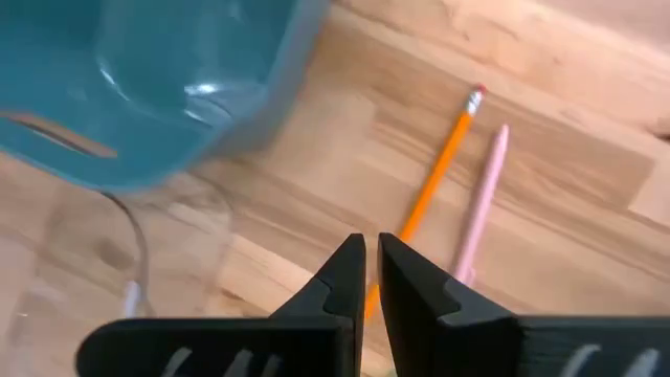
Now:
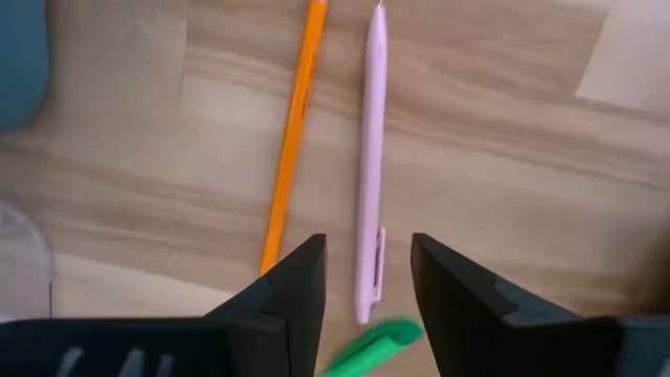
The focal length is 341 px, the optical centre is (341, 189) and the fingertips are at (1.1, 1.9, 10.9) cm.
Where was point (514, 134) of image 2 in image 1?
[580, 226]
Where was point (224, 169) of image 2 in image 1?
[373, 204]
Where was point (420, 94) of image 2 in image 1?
[520, 185]
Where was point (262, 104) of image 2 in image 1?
[410, 167]
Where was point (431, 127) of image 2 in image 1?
[524, 208]
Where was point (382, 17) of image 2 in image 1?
[506, 132]
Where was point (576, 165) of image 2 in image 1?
[620, 257]
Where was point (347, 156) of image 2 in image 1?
[459, 215]
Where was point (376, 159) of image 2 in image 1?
[481, 221]
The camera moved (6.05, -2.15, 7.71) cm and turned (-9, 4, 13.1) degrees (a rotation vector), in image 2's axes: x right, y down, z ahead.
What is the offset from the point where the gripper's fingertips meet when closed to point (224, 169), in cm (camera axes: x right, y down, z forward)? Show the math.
In image 1: (373, 204)
Lens distortion: small
With the camera's turn undone = (373, 204) rotated by (9, -4, -13.1) degrees = (346, 146)
Disparity in x = 346 - 224 = 122 px
Pixels from centre = 346 - 341 = 5 px
Depth = (focal length * move right - pixels from centre * move ahead) / disparity = (341 * 6.05 - 5 * 7.71) / 122 = (2063.05 - 38.55) / 122 = 2024.5 / 122 = 16.6 cm
Right of the camera = (x - centre x) * depth / focal length = (224 - 341) * 16.6 / 341 = -5.7 cm
Down from the camera = (y - centre y) * depth / focal length = (169 - 189) * 16.6 / 341 = -1.0 cm
From the fingertips = (right, down, depth) - fingertips = (-5.7, -1.0, 16.6) - (1.1, 1.9, 10.9) = (-6.8, -2.9, 5.7) cm
If I closed now, would that point be between the fingertips? no
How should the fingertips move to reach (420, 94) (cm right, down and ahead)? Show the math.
In image 1: (520, 185)
Lens distortion: small
With the camera's turn undone = (520, 185) rotated by (9, -4, -13.1) degrees = (483, 95)
Disparity in x = 483 - 420 = 63 px
Pixels from centre = 483 - 341 = 142 px
Depth = (focal length * move right - pixels from centre * move ahead) / disparity = (341 * 6.05 - 142 * 7.71) / 63 = (2063.05 - 1094.82) / 63 = 968.23 / 63 = 15.4 cm
Right of the camera = (x - centre x) * depth / focal length = (420 - 341) * 15.4 / 341 = 3.6 cm
Down from the camera = (y - centre y) * depth / focal length = (94 - 189) * 15.4 / 341 = -4.3 cm
From the fingertips = (right, down, depth) - fingertips = (3.6, -4.3, 15.4) - (1.1, 1.9, 10.9) = (2.5, -6.2, 4.5) cm
If I closed now, would that point be between the fingertips? no
